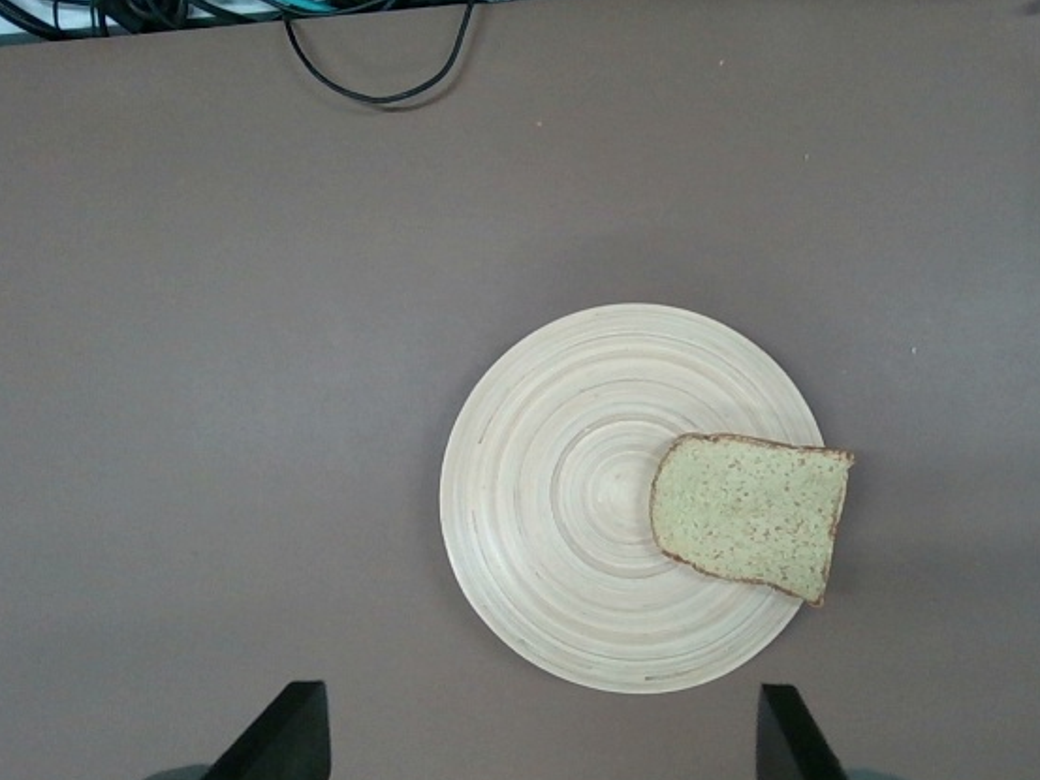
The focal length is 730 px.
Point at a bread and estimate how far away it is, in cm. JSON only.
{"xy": [743, 508], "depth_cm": 54.8}
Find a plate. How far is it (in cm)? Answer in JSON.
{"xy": [565, 433], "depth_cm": 58.3}
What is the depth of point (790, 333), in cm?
59.1
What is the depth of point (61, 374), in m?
0.61
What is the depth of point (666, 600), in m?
0.58
